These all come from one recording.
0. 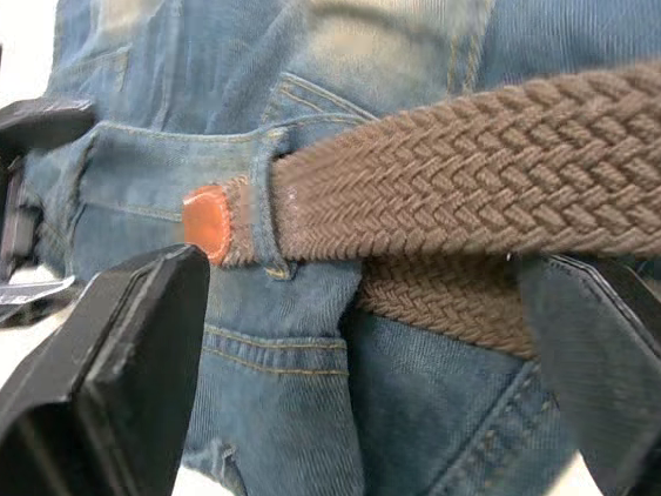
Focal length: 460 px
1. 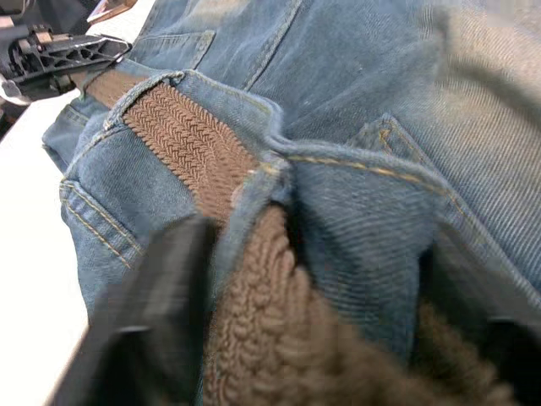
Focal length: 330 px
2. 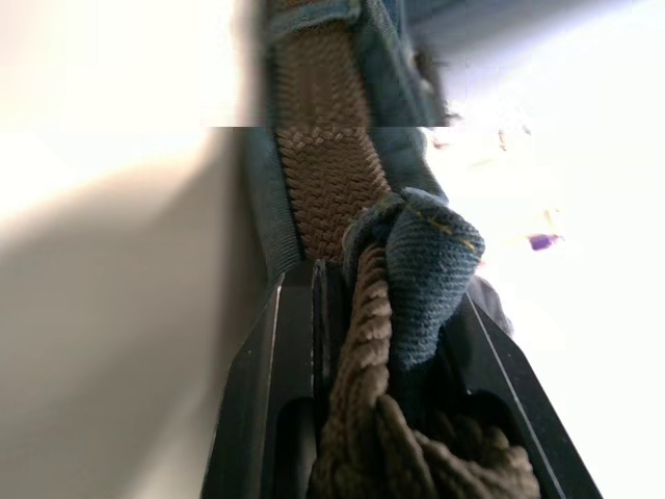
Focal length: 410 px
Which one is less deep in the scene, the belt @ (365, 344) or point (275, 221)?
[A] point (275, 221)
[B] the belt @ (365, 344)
[B] the belt @ (365, 344)
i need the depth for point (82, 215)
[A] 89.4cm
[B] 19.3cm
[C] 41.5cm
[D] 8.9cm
[D] 8.9cm
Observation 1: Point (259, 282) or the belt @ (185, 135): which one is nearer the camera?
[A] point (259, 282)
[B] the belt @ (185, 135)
[A] point (259, 282)
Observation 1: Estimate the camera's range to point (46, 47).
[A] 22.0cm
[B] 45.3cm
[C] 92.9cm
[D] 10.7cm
[A] 22.0cm
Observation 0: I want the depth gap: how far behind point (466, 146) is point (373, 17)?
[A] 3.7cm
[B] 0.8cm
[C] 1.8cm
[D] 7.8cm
[D] 7.8cm
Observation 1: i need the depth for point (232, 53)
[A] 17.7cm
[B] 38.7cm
[A] 17.7cm
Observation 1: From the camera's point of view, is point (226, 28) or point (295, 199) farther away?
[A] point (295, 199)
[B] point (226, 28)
[B] point (226, 28)
